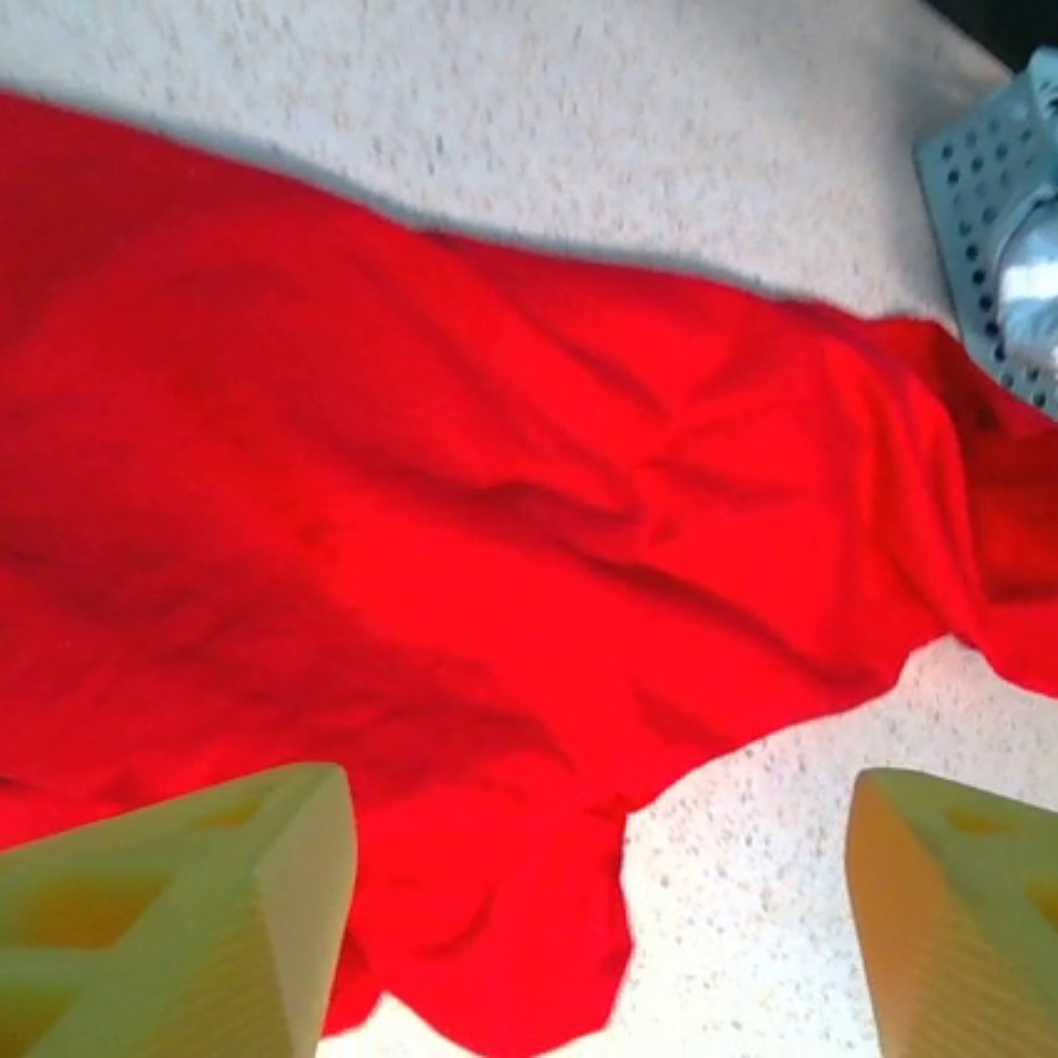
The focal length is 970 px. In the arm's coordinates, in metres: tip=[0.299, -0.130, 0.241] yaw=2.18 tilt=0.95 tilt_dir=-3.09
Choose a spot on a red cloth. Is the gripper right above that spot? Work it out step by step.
Red cloth: pixel (202, 473)
Where the gripper would land: (126, 764)
Gap right in the image ≈ 0.010 m
Gap up in the image ≈ 0.084 m
Image right, in the arm's axes = (cos(yaw), sin(yaw)) = (cos(2.18), sin(2.18)) = (-0.572, 0.820)
Image up, in the arm's axes = (-sin(yaw), cos(yaw)) = (-0.820, -0.572)
Move = gap right × image right + gap up × image up = 0.010 × (-0.572, 0.820) + 0.084 × (-0.820, -0.572) = (-0.075, -0.040) m
Goal = tip + move = (0.299, -0.130) + (-0.075, -0.040) = (0.224, -0.170) m
Distance to move = √((-0.075)² + (-0.040)²) = 0.085 m
Lined up (within 0.02 m)? 0.085 ≥ 0.02, so no
